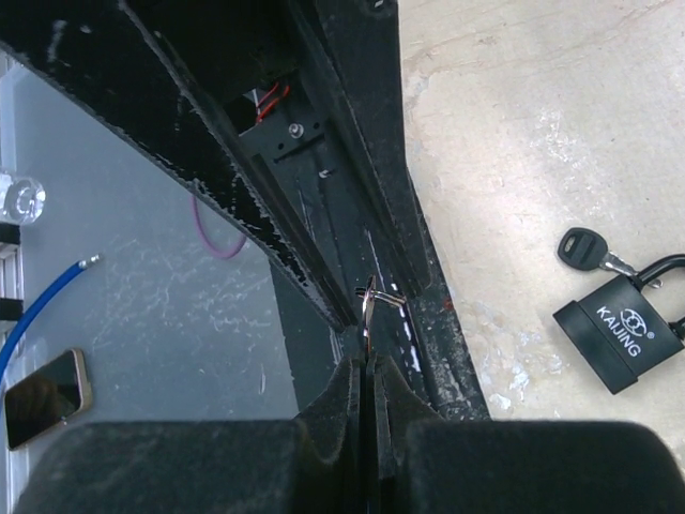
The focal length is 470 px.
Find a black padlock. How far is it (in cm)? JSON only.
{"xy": [621, 334], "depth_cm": 26.3}
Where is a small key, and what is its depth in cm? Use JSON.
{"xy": [585, 254], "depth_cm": 29.7}
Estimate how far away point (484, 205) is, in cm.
33.9
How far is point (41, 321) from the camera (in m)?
0.58
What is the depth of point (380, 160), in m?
0.10
